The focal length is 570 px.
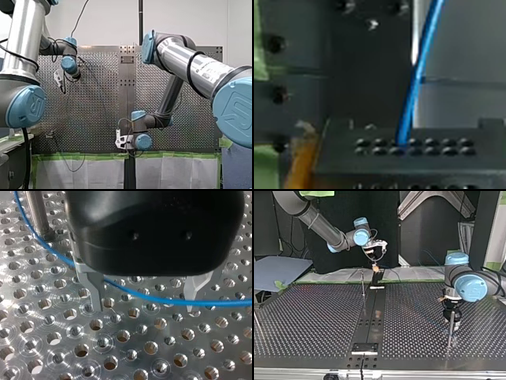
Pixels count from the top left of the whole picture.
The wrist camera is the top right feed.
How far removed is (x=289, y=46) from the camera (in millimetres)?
329

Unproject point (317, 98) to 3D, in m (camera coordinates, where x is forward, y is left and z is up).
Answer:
(0.330, 0.035, -0.002)

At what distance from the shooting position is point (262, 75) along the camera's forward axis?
33.9 centimetres

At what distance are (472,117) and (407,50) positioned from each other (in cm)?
5.0

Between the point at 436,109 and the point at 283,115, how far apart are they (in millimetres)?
92

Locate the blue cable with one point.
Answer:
(432, 20)

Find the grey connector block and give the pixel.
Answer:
(415, 163)

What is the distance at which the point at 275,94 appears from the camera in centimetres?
33.7

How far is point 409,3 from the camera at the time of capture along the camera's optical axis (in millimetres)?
296

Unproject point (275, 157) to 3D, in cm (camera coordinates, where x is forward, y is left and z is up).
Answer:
(34.8, 6.2, -3.8)

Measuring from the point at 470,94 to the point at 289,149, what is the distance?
0.378 feet

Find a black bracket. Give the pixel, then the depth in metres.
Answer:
[367,40], 0.309 metres

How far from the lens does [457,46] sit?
0.981 ft

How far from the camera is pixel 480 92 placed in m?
0.300

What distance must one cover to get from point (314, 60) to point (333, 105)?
0.092 ft

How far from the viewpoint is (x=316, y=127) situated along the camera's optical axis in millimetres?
335

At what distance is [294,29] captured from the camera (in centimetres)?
32.5
